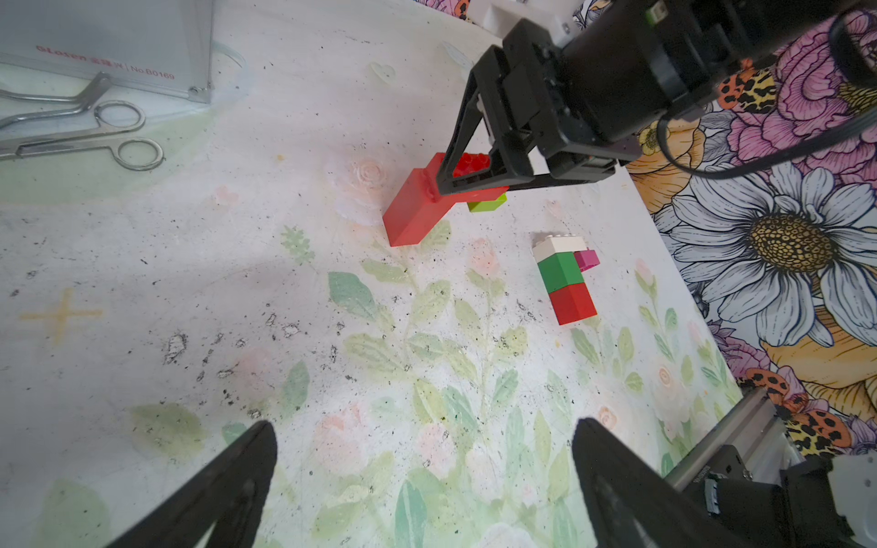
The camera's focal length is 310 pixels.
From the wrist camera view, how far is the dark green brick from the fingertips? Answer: About 0.319 m
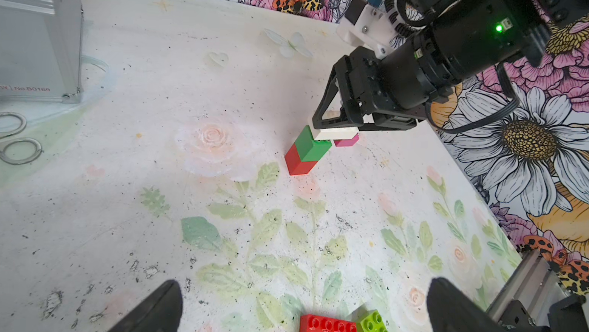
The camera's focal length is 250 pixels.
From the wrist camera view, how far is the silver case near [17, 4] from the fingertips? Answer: About 0.306 m
